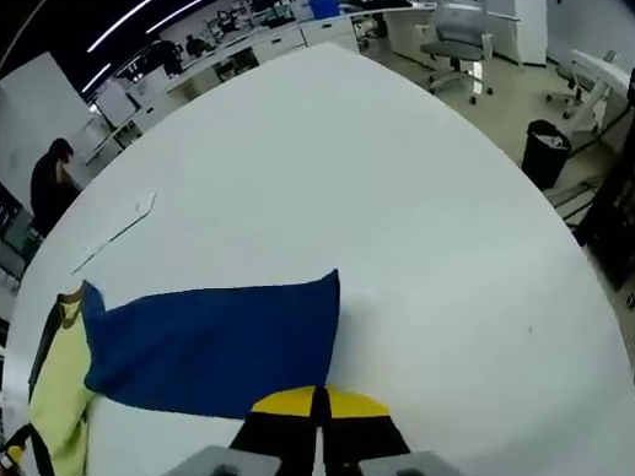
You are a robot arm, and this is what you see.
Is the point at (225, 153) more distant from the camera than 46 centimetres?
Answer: no
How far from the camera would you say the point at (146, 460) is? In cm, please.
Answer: I'd estimate 12 centimetres.
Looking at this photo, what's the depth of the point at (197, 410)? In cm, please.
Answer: Close to 14 centimetres.
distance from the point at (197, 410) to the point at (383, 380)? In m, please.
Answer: Roughly 0.14 metres.
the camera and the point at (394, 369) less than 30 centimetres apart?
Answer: yes
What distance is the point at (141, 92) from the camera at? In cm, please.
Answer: The camera is 156 centimetres from the point at (141, 92).
